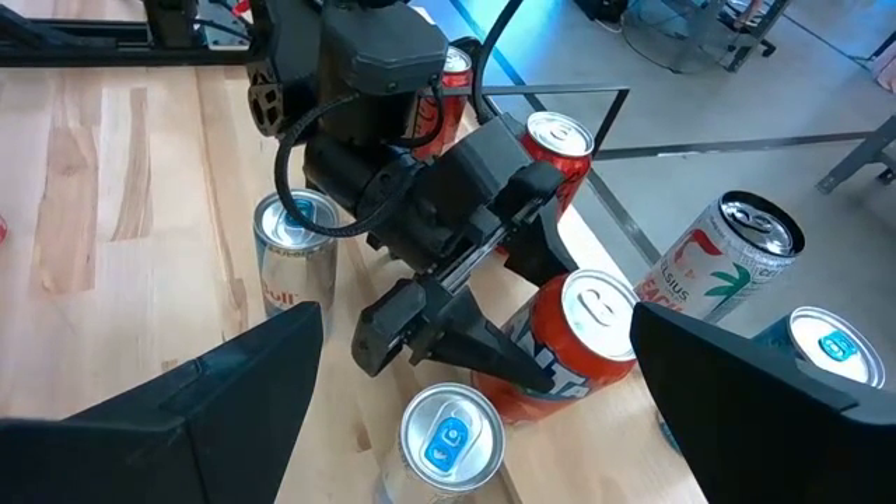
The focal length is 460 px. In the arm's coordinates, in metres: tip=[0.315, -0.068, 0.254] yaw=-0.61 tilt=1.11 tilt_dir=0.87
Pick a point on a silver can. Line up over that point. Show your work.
Silver can: pixel (451, 437)
Spot straight below the gripper: (414, 484)
Error right in the image ≈ 0.016 m
Error up in the image ≈ 0.020 m
Image right, in the arm's axes = (cos(yaw), sin(yaw)) = (cos(-0.61), sin(-0.61)) = (0.820, -0.573)
Image up, in the arm's axes = (-sin(yaw), cos(yaw)) = (0.573, 0.820)
Move = error right × image right + error up × image up = 0.016 × (0.820, -0.573) + 0.020 × (0.573, 0.820) = (0.025, 0.007) m
Goal = tip + move = (0.315, -0.068) + (0.025, 0.007) = (0.340, -0.061) m
Length of the move = √(0.025² + 0.007²) = 0.026 m
Already lined up (within 0.02 m)? 0.026 ≥ 0.02, so no
